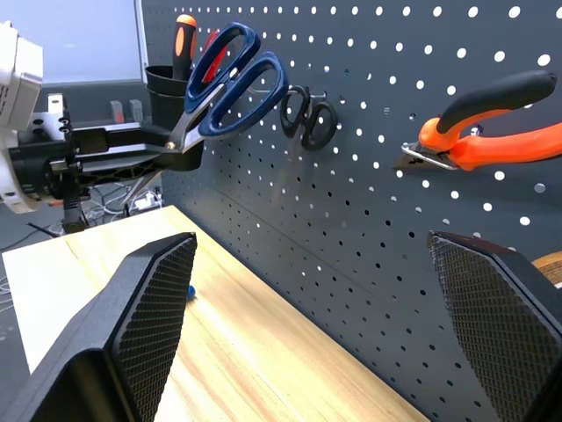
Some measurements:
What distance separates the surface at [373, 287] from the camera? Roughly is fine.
34 centimetres from the camera.
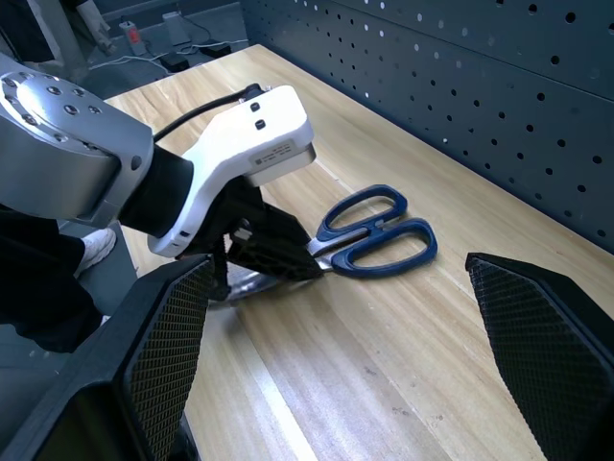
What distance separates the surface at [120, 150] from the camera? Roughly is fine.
17 centimetres from the camera.
